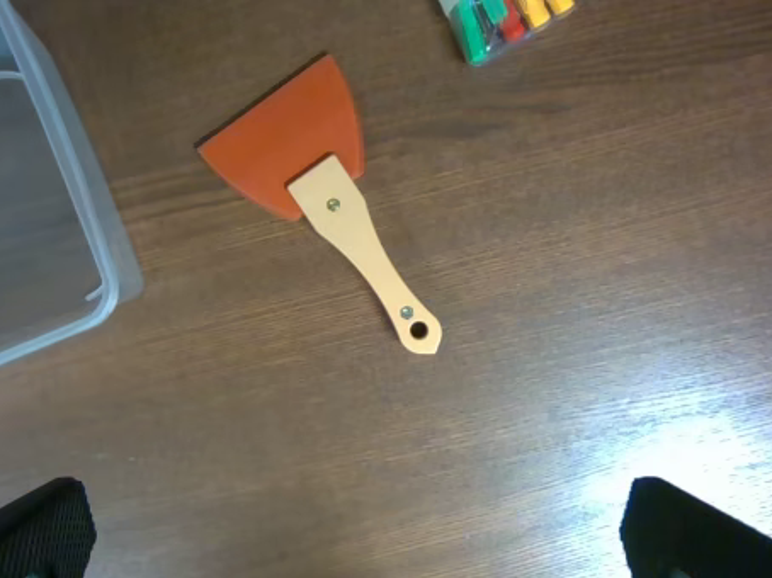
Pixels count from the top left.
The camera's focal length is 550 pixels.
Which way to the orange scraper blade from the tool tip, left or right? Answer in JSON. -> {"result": "left"}
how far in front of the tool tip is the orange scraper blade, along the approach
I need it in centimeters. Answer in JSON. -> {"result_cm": 27.0}
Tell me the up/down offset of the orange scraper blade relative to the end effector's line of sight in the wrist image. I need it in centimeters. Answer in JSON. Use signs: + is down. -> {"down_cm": -3.0}
